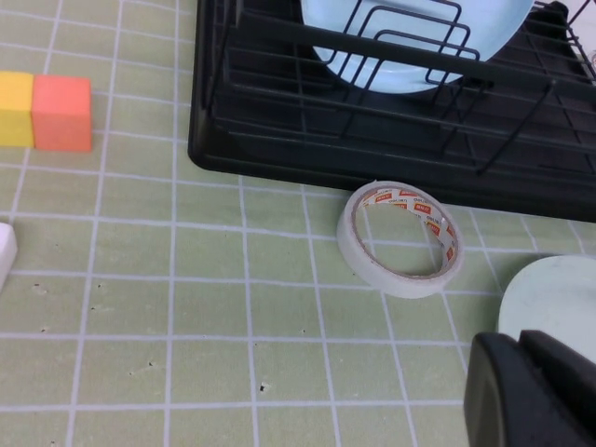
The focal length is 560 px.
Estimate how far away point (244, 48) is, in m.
0.50
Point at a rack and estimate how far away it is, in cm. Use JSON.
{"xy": [475, 134], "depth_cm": 50.8}
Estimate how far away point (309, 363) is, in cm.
35.9
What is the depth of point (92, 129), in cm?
43.0
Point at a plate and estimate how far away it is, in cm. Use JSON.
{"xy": [494, 20], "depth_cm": 47.6}
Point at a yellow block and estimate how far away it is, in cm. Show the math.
Position in the image: (15, 84)
Edge pixels: (16, 73), (16, 145)
Size in pixels = 145 - 73 = 72 px
Real size ≈ 5.0 cm
Depth = focal length · real size / size in pixels = 560 · 5.0 / 72 = 38.9 cm
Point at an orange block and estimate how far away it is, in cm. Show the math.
Position in the image: (60, 112)
Edge pixels: (61, 76), (61, 150)
Size in pixels = 150 - 76 = 74 px
Real size ≈ 5.1 cm
Depth = focal length · real size / size in pixels = 560 · 5.1 / 74 = 38.6 cm
